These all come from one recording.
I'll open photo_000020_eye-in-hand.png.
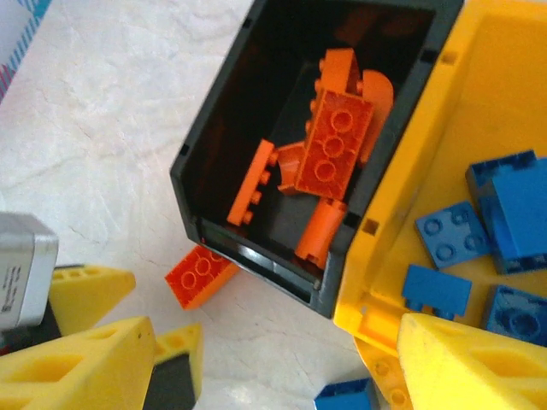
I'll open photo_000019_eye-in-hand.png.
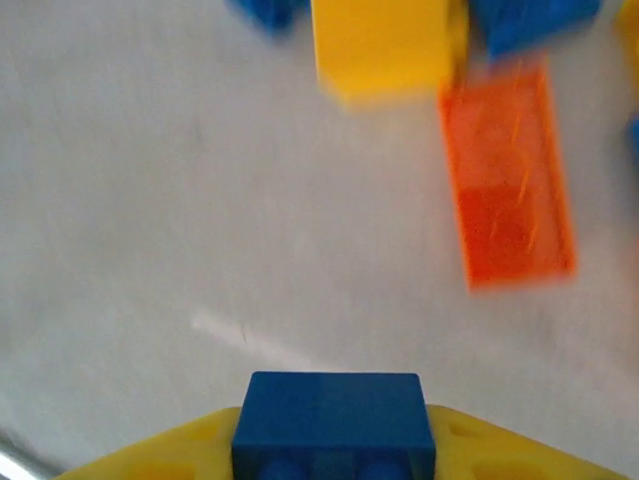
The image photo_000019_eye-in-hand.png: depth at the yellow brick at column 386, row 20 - 136 mm
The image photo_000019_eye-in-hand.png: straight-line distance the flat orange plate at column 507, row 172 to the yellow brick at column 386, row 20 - 57 mm
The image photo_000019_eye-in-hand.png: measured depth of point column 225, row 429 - 80 mm
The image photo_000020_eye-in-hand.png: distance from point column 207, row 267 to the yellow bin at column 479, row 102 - 217 mm
